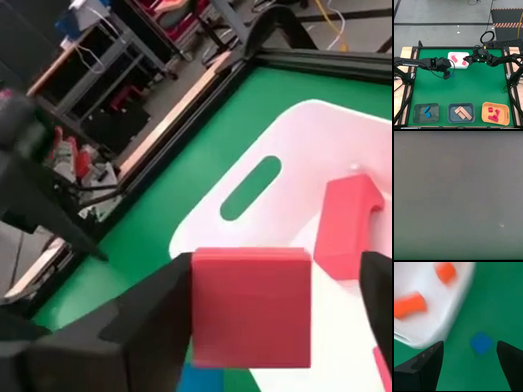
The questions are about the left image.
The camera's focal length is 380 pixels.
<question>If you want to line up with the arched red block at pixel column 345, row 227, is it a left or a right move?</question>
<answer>right</answer>
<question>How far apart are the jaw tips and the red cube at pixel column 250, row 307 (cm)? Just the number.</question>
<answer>1.9</answer>
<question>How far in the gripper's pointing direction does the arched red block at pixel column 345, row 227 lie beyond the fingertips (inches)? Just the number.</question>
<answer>4.1</answer>
